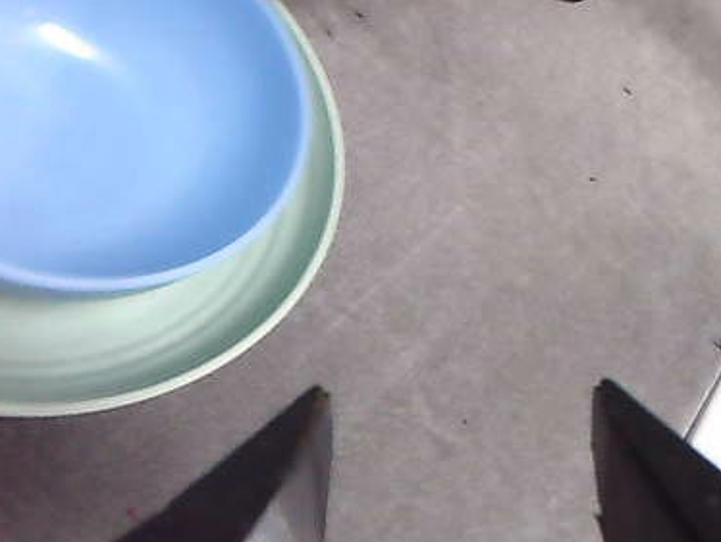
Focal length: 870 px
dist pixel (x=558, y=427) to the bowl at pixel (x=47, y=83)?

Measured point to point, pixel (x=558, y=427) and the bowl at pixel (x=47, y=83) are 23.6 centimeters apart.

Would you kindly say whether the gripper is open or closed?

The gripper is open, with a clear gap between its two fingers.

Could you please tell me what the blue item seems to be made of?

It seems to be made of smooth, shiny plastic or a similar glossy material.

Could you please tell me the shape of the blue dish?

Round, with a curved rim

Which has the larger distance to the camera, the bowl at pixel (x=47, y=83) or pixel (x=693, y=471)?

Of the pair the bowl at pixel (x=47, y=83) and pixel (x=693, y=471), the one farther out is the bowl at pixel (x=47, y=83).

